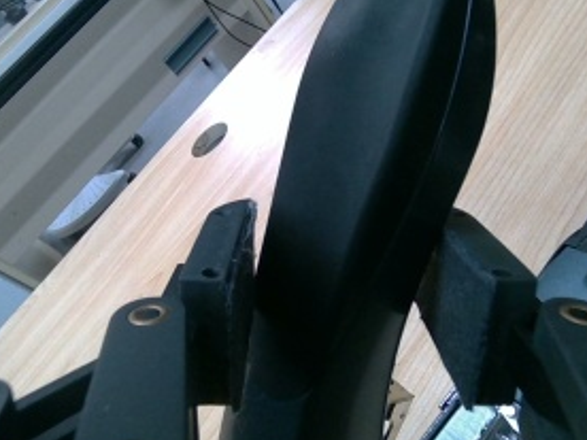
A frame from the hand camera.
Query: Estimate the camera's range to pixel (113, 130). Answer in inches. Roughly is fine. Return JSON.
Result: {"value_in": 56}
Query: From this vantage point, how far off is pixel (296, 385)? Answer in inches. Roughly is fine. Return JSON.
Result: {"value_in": 3}
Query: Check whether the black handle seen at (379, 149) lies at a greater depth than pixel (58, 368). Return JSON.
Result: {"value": false}
